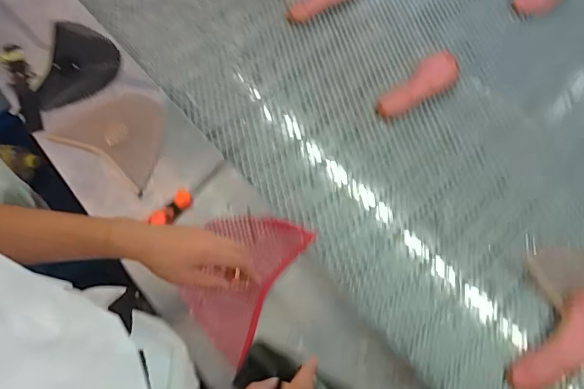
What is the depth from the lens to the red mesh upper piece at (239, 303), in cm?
64.6
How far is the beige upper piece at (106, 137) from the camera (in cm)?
76.8
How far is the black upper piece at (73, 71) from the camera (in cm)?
81.9
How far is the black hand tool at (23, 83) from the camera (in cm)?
80.2
